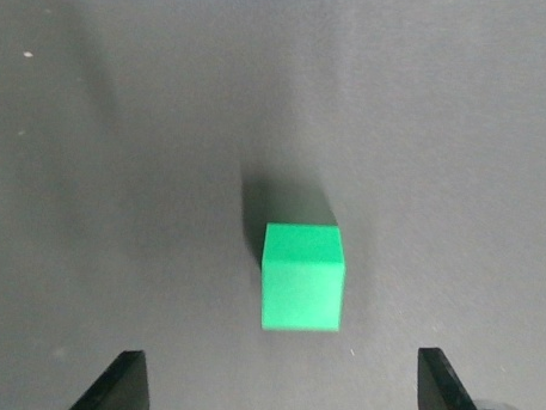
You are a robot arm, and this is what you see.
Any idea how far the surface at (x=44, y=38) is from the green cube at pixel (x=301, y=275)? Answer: around 5.4 in
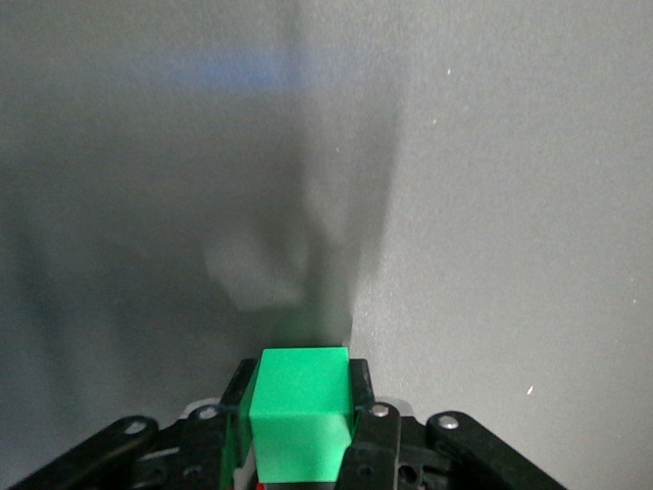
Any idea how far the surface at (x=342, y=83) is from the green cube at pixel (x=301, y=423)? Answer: around 4.3 in
